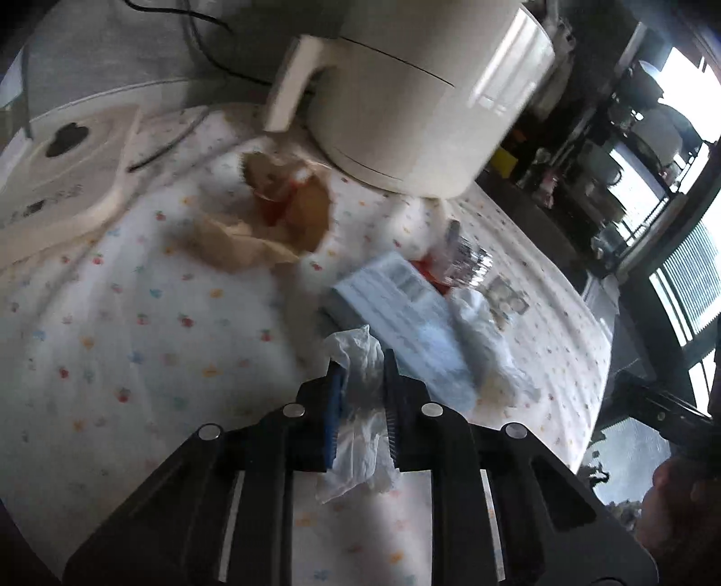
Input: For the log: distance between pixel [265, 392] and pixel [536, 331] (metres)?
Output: 0.256 metres
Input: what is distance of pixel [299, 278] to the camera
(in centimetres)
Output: 16.9 centimetres
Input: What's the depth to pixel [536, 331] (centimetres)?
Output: 24.2 centimetres
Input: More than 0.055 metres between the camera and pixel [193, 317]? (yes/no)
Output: yes
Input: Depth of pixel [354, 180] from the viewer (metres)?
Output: 0.263 metres
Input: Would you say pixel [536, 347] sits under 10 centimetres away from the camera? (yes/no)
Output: no
